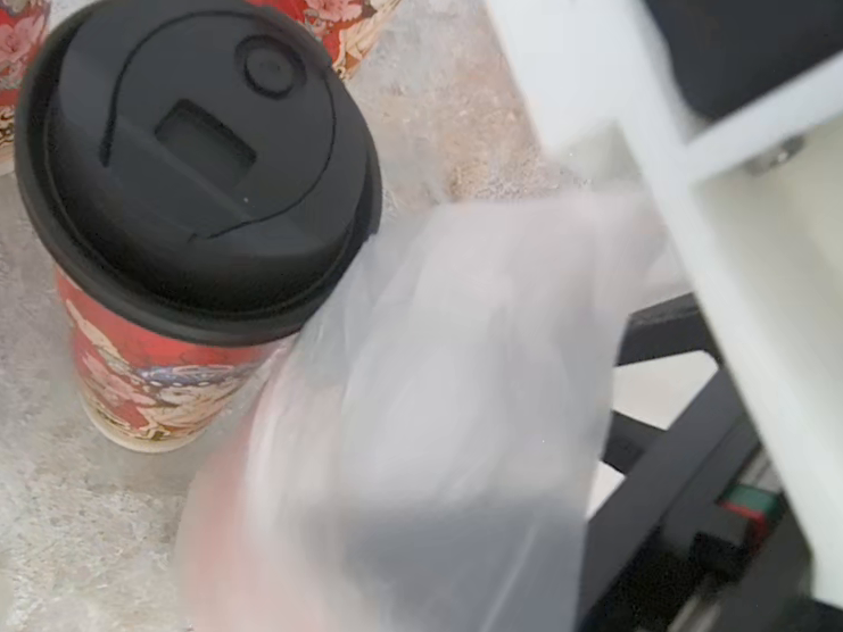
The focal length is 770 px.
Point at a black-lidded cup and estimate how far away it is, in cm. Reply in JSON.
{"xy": [196, 148], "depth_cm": 17.5}
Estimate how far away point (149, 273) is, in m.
0.171
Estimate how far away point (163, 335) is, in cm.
18.3
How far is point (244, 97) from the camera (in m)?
0.182
